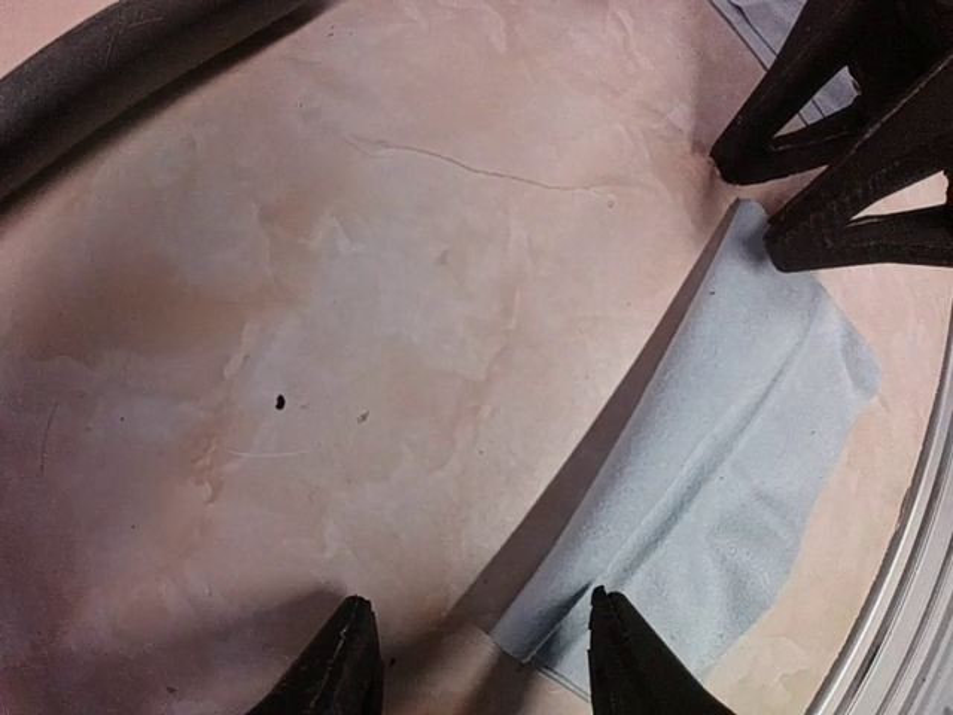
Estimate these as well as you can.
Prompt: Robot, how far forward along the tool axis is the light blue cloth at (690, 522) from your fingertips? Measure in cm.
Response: Roughly 2.5 cm.

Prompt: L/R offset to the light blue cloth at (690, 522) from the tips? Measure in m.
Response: Right: 0.051 m.

